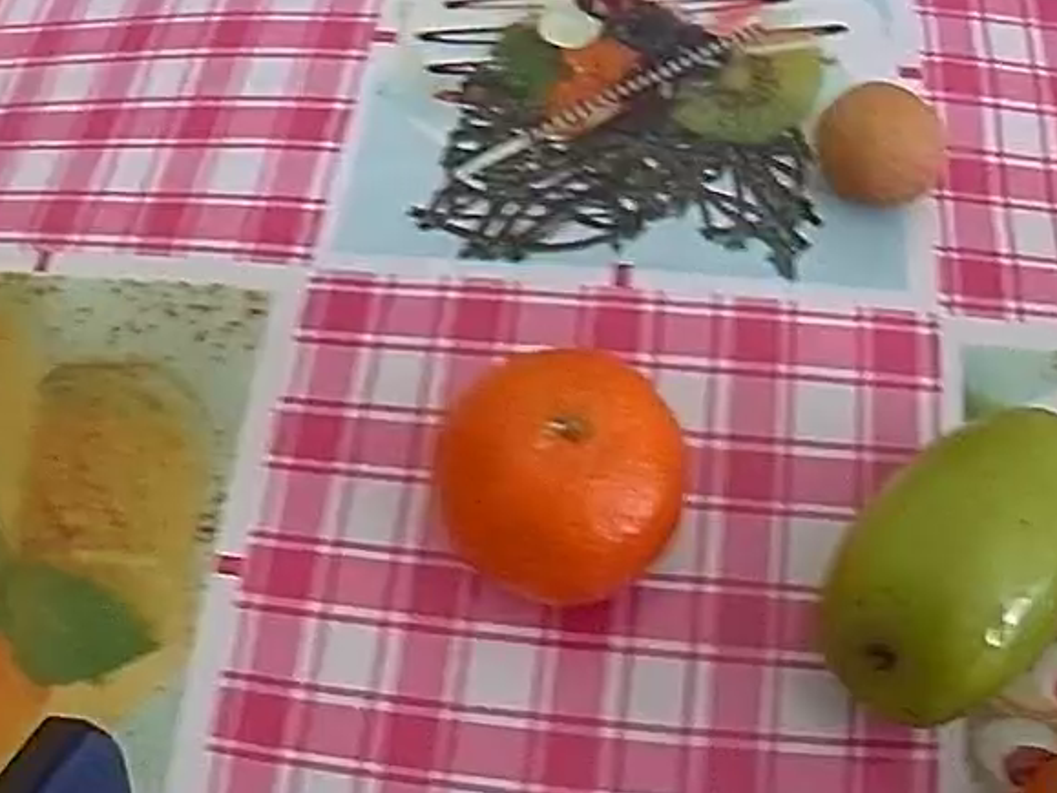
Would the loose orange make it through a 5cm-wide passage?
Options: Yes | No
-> Yes
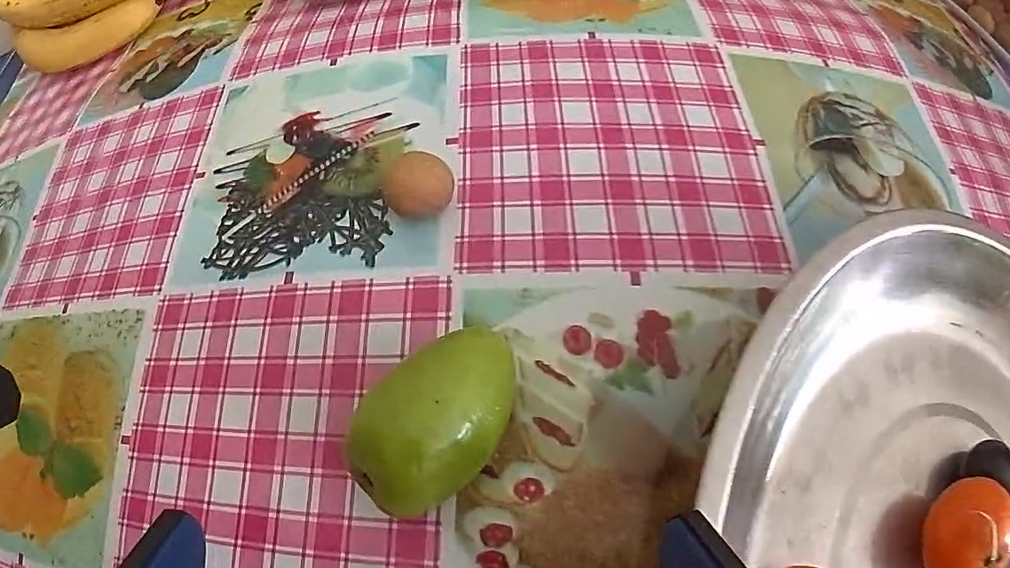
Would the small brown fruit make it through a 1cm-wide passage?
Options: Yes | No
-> No
